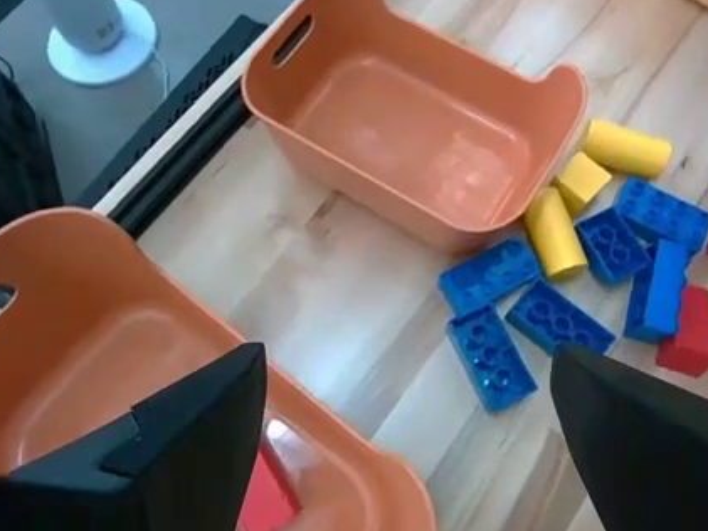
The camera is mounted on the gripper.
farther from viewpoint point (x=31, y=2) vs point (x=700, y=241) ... point (x=31, y=2)
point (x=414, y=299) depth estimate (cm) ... 38.8
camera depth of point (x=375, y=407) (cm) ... 36.4
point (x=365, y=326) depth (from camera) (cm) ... 38.3
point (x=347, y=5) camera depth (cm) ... 40.9
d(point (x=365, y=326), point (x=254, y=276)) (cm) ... 8.9
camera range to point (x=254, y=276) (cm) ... 39.9
